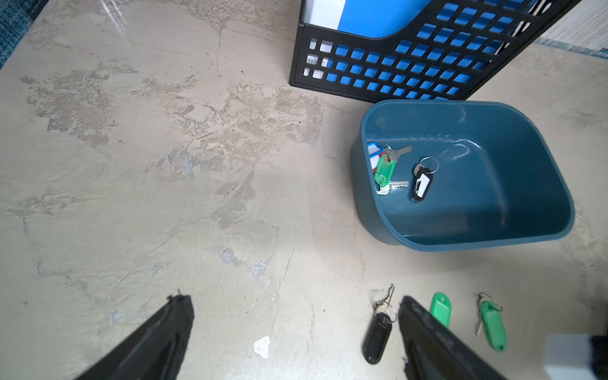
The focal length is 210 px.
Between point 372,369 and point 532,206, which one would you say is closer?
point 372,369

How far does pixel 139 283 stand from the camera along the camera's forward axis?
214mm

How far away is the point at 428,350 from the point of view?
8.3 centimetres

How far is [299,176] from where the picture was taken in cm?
27.9

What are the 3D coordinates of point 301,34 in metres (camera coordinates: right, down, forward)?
(-0.003, -0.172, 0.249)

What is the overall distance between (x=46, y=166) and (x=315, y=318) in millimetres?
340

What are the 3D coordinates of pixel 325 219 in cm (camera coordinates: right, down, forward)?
(2.6, 3.4, 26.8)

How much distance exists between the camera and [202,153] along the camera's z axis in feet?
0.875

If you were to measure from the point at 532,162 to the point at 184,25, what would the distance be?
527 mm

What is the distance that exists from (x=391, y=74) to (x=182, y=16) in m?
0.334

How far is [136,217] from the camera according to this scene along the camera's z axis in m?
0.231

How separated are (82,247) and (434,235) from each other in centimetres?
40.3

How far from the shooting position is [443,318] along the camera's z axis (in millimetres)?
255

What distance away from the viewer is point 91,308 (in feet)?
0.657

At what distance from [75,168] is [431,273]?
43.6 cm

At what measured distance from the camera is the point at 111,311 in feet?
0.665

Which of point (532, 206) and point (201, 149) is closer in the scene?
point (201, 149)

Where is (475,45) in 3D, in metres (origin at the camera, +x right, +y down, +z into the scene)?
(0.195, -0.154, 0.249)

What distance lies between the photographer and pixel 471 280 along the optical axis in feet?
0.910

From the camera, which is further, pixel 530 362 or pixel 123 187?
pixel 530 362

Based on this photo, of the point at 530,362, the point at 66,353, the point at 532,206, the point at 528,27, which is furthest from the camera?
the point at 532,206

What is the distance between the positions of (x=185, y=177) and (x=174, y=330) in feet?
0.695

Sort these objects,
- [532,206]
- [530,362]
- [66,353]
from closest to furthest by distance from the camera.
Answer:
[66,353] → [530,362] → [532,206]
